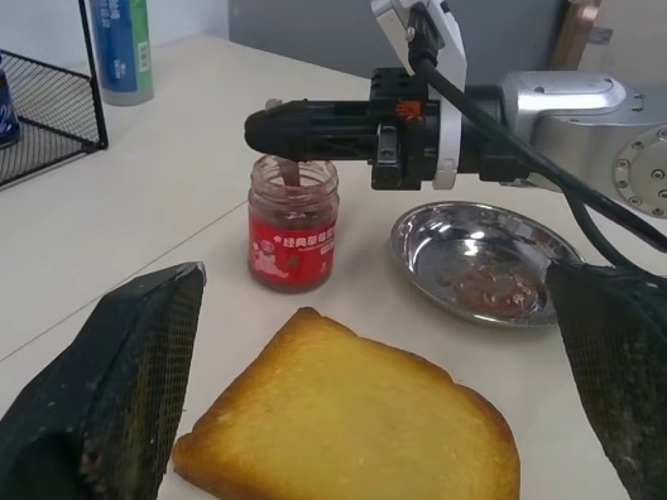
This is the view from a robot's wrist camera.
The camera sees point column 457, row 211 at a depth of 15.8 inches.
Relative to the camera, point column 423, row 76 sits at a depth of 8.5 inches.
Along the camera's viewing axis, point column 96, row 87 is 18.3 inches out.
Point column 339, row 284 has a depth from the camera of 13.7 inches.
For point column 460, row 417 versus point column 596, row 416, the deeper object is point column 460, row 417.
